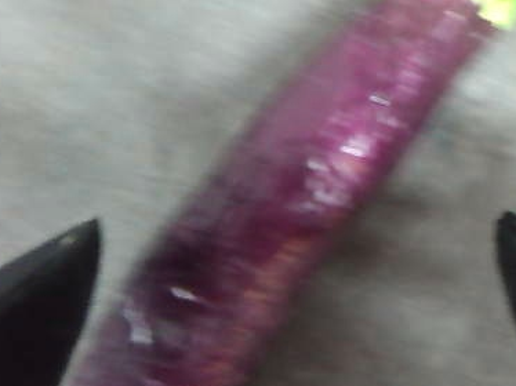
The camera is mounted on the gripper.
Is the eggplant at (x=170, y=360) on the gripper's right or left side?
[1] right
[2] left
2

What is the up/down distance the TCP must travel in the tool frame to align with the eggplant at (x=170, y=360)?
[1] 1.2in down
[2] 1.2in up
1

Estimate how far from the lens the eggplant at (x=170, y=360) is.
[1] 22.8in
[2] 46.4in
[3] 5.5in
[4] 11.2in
3

